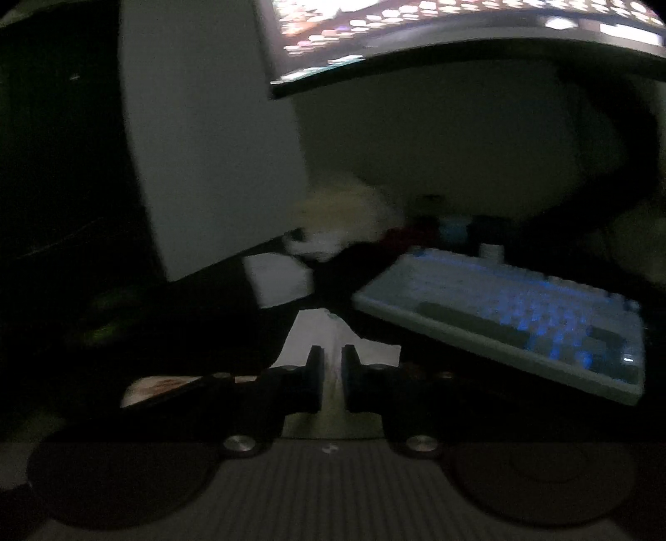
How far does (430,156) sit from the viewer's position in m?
0.497

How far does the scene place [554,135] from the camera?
32.9 centimetres

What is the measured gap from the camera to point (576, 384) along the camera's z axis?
0.185 meters

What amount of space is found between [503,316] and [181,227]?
3.474 feet

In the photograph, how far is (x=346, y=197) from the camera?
1.523 feet

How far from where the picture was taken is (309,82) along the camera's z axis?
0.964 feet

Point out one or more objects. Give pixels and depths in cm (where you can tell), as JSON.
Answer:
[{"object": "container", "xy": [158, 385]}, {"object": "white tissue", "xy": [329, 346]}, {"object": "loose tissue", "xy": [279, 279], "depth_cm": 38.6}, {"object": "backlit pale blue keyboard", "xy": [512, 312], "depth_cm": 25.9}]

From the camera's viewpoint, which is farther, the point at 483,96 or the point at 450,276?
the point at 483,96

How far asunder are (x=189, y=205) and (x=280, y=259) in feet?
2.531

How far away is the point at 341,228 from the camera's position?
1.580ft

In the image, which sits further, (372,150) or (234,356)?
(372,150)

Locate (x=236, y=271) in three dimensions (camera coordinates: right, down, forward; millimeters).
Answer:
(-160, -24, 484)

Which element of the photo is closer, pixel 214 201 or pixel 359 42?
pixel 359 42

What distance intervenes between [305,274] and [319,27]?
30.0 centimetres

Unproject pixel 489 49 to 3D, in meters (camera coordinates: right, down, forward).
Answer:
(0.122, -0.188, 0.170)

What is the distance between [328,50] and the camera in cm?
25.7

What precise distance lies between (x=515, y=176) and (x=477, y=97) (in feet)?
0.463

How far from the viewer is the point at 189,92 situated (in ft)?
2.791
